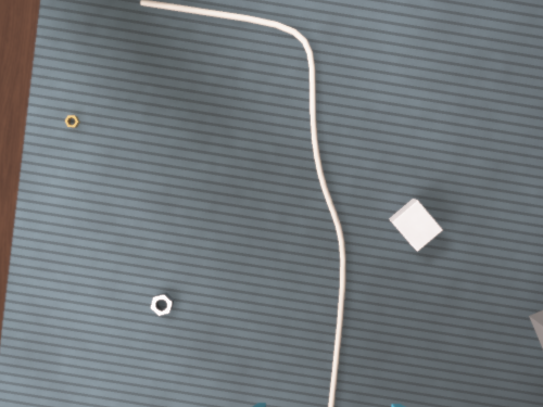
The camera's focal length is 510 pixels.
the block at (416, 224) depth from viewpoint: 42 cm.
the nut at (158, 307) depth from viewpoint: 45 cm.
lens-to-pixel (38, 5) distance: 122 cm.
pixel (3, 85) depth from viewpoint: 125 cm.
the nut at (158, 307) / the block at (416, 224) distance: 23 cm.
farthest of pixel (534, 46) and pixel (12, 194): Pixel (12, 194).
distance from camera to pixel (388, 357): 45 cm.
